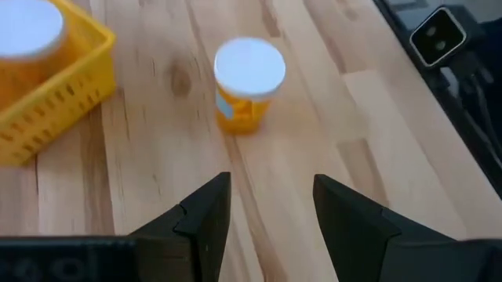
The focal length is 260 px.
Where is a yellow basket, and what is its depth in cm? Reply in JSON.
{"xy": [35, 120], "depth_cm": 15.7}
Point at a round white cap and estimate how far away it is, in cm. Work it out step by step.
Pixel: (249, 65)
Edges: (214, 68), (285, 68)
Span in the image = 285 - 214 = 71 px
Real span ≈ 4.5 cm
Distance = focal length × real span / span in the image = 260 × 4.5 / 71 = 16.5 cm
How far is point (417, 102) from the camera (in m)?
0.257
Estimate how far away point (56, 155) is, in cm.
18.1
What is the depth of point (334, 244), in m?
0.085
